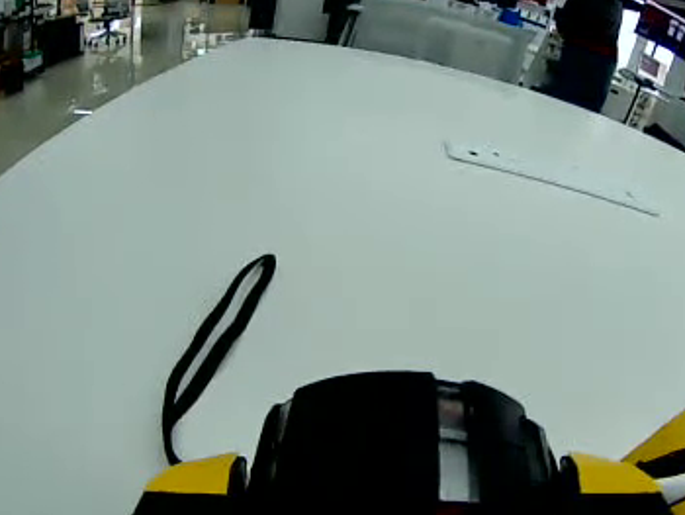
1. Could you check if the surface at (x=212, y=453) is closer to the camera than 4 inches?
no
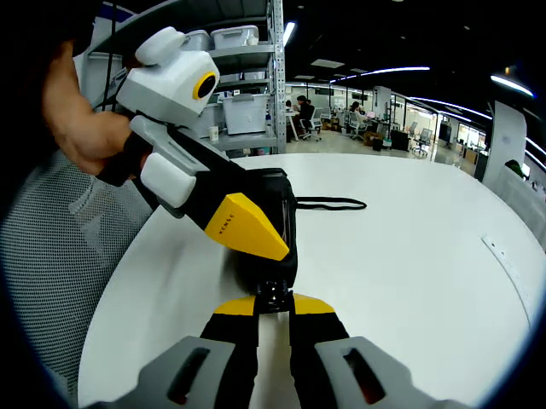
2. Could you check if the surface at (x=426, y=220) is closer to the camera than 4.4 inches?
no
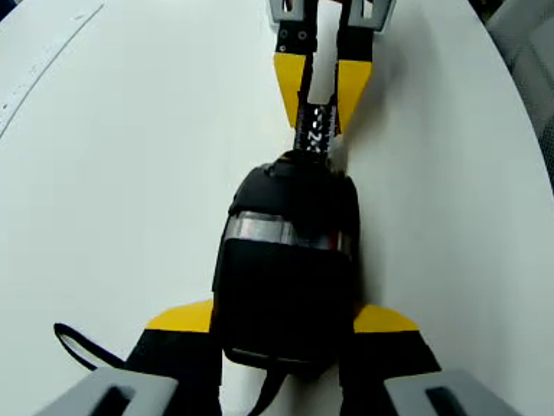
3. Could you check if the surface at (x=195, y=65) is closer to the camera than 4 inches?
no
